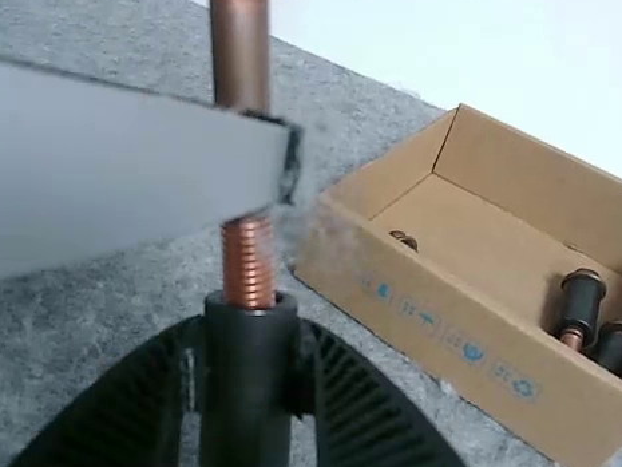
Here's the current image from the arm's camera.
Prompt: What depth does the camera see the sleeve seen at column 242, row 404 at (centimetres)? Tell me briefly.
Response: 11.6 centimeters.

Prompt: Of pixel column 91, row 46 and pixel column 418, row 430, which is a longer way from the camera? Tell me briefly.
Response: pixel column 91, row 46

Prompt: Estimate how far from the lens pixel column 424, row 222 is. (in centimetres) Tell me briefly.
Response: The camera is 35.2 centimeters from pixel column 424, row 222.

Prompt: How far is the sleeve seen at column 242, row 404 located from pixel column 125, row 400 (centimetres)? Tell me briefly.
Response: ~2.7 centimeters

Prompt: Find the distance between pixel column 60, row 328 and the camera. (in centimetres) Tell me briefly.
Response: Depth: 24.5 centimeters.

